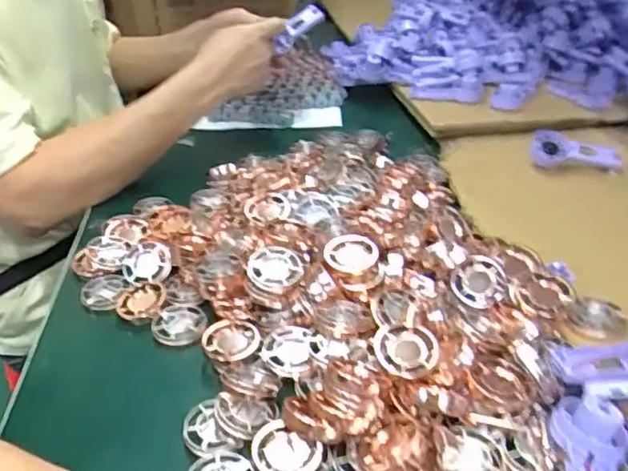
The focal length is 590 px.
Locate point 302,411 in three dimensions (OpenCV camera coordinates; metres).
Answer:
(-0.007, 0.101, 0.337)

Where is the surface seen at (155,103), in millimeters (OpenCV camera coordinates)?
(-166, -138, 616)

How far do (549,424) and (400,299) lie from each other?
12.6 centimetres

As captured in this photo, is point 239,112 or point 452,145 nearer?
point 452,145

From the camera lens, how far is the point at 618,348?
36.8 cm

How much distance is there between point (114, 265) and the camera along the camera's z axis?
49.4cm

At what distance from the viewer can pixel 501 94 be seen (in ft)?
2.368

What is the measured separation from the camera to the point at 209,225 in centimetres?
52.0

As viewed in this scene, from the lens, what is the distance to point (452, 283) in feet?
1.453

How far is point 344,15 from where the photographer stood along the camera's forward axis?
134.3 cm

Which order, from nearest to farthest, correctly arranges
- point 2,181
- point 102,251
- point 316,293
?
point 316,293 < point 102,251 < point 2,181

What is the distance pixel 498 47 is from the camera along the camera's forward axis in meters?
0.817

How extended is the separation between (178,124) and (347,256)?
0.964ft

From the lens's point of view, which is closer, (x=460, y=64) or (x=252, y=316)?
(x=252, y=316)

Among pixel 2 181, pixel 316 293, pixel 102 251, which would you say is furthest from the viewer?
pixel 2 181

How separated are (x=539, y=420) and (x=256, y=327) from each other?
194mm

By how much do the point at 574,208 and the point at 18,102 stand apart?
0.564m

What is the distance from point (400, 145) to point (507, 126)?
13.2cm

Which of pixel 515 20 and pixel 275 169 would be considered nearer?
pixel 275 169

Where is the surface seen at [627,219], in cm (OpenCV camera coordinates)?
(30.7, -1.5, 57.5)

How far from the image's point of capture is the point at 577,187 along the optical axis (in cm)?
60.7

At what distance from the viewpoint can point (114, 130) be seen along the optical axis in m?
0.608

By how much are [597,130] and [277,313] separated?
1.650 feet
